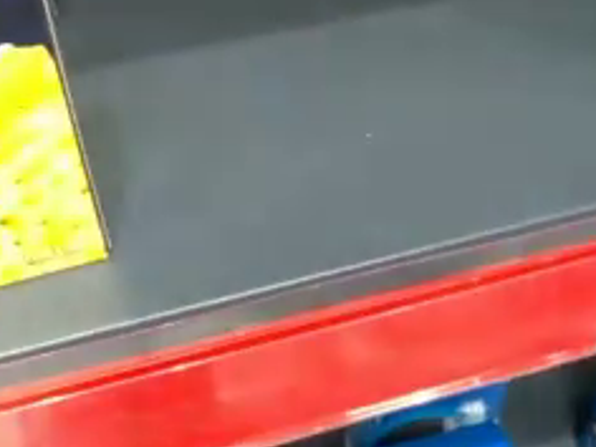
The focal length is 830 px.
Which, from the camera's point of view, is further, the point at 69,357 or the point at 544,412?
the point at 544,412

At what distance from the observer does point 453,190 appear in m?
0.275

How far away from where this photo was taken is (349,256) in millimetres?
257

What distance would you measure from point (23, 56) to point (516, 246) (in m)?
0.155

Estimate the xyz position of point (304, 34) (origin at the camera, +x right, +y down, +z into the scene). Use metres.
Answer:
(0.002, -0.074, 0.331)

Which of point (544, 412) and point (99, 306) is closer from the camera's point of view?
point (99, 306)

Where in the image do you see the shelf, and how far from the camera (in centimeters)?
[448, 49], 32.4 centimeters

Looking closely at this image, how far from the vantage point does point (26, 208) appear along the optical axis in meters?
0.228

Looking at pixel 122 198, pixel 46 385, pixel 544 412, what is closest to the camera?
pixel 46 385

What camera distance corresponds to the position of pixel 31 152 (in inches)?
8.46

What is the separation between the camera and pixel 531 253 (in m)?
0.264

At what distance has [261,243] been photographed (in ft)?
0.853

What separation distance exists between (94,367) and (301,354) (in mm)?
61

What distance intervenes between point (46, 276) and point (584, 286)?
16.9 centimetres

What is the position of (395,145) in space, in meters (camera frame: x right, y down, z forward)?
(0.033, -0.026, 0.290)

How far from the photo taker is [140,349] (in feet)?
0.778

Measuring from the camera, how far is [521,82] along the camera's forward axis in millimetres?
311

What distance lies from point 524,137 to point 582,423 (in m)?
0.438
